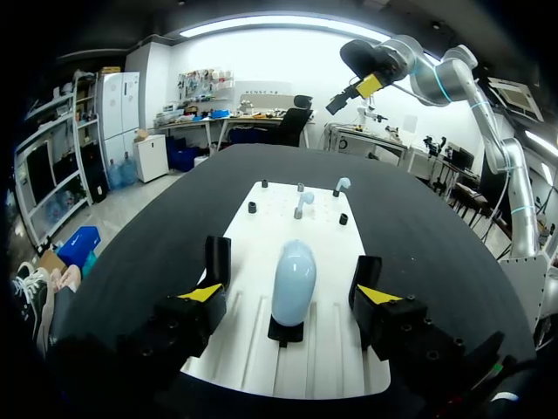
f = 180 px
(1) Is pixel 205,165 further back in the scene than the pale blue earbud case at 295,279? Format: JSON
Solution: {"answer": true}
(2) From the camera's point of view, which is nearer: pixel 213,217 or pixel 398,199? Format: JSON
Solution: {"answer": "pixel 213,217"}
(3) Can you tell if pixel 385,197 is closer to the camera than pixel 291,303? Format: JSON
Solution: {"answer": false}
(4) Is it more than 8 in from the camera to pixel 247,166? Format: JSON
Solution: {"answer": true}
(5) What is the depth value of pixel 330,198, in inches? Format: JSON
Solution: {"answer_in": 11.6}
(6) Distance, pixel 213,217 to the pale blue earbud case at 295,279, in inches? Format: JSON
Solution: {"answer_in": 7.3}
